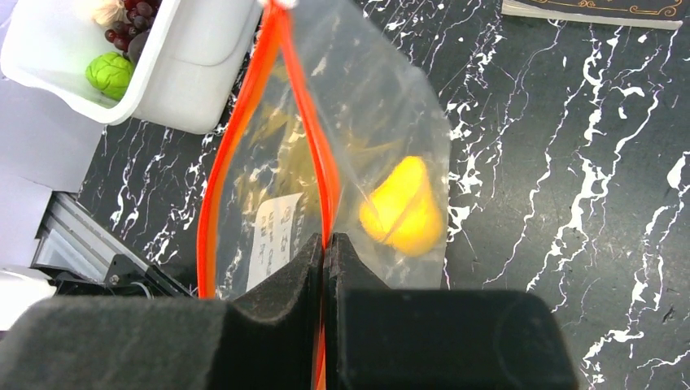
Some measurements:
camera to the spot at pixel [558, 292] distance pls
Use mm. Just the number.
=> 307
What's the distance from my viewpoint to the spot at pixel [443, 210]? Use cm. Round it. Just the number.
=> 36
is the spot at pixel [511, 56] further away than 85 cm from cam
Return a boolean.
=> false
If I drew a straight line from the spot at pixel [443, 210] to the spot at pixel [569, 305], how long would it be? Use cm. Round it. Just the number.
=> 14
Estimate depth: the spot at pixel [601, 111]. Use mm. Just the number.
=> 311
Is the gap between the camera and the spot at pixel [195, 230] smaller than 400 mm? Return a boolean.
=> false
